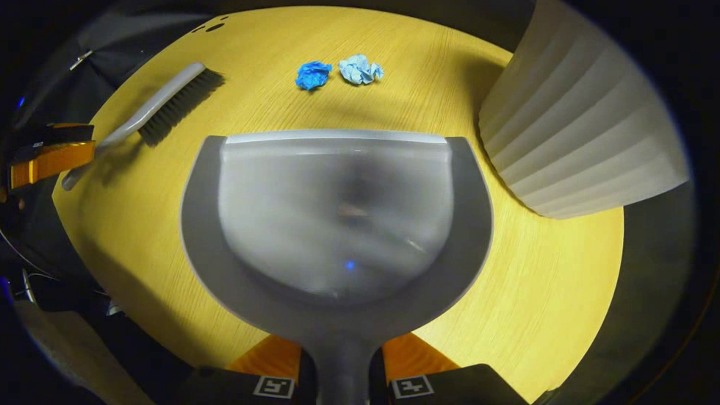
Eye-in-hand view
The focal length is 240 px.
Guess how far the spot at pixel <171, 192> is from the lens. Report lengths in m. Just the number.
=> 0.196
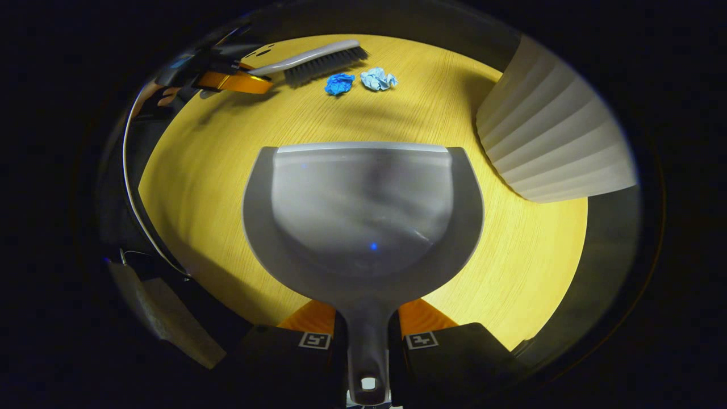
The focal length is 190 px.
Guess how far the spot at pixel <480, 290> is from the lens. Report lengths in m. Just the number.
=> 0.166
